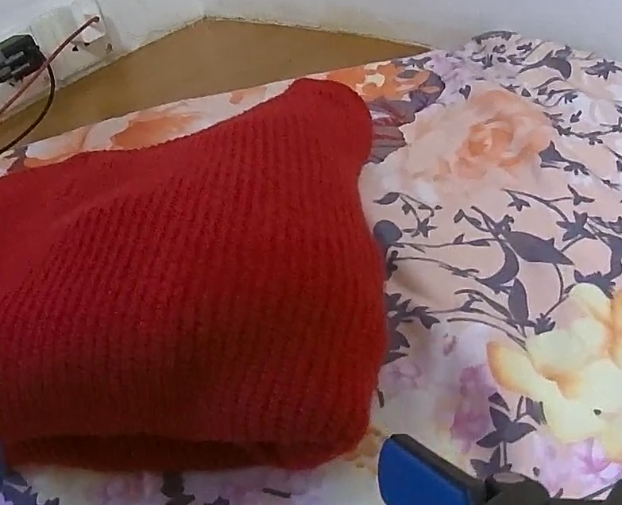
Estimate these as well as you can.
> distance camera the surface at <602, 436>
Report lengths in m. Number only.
0.22
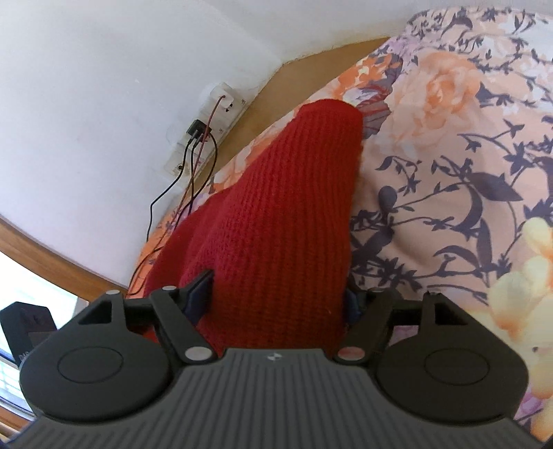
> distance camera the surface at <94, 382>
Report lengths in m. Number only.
0.04
